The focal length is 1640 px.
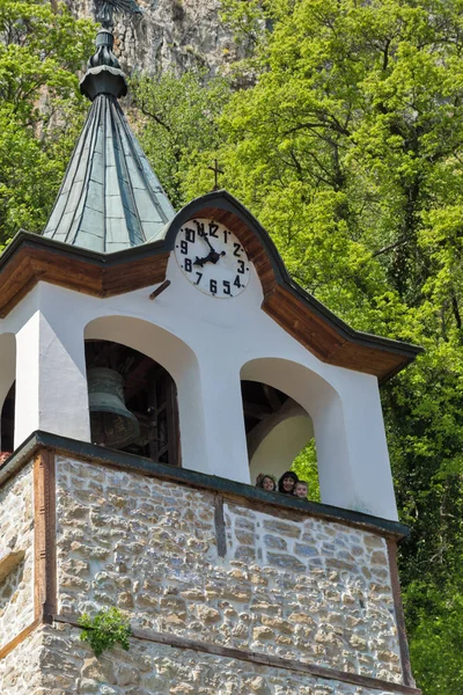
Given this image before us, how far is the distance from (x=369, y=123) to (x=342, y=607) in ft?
41.0

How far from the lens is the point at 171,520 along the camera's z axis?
13461 mm

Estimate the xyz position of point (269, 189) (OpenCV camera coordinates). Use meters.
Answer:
(0.57, -2.39, 24.83)

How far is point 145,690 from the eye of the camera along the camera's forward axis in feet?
41.1

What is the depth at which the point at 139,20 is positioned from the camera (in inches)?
1656

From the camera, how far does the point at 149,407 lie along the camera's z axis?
51.0 ft

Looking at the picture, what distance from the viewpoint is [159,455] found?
594 inches

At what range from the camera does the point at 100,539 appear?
13.0m

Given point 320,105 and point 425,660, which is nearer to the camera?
point 425,660

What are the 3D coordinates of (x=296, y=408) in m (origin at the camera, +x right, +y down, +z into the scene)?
(0.65, 0.60, 16.17)

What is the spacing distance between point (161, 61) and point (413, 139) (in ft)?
57.6

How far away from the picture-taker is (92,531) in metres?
13.1

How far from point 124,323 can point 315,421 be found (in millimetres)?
2230

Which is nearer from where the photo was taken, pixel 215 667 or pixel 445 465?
pixel 215 667

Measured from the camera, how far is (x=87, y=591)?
41.7 ft

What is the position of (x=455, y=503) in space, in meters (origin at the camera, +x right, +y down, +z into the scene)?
(2.99, 2.08, 21.89)

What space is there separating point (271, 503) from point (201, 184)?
41.3ft

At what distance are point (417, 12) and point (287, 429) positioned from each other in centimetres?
1167

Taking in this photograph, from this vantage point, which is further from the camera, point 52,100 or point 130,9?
point 52,100

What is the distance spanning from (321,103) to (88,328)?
11672 millimetres

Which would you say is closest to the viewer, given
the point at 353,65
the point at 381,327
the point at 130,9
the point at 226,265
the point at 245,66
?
the point at 226,265

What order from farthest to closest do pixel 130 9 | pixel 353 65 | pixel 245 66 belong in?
pixel 245 66 → pixel 353 65 → pixel 130 9

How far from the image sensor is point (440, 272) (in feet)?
74.9
